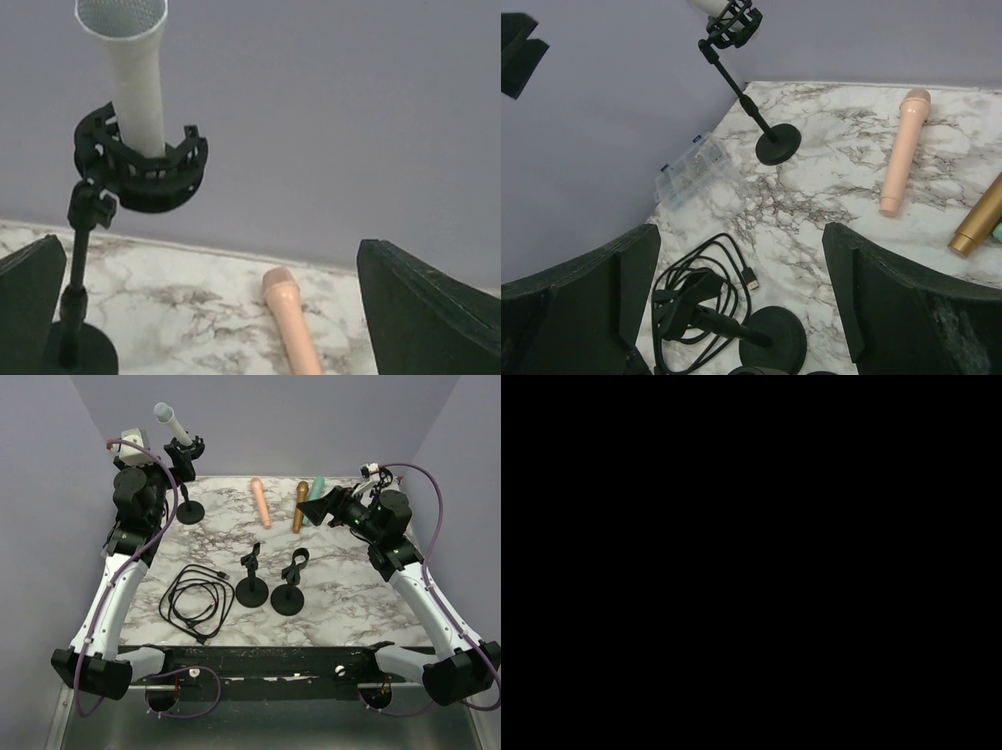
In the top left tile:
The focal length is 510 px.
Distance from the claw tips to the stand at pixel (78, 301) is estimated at 13 inches.
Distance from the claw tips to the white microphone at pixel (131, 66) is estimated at 7 inches.
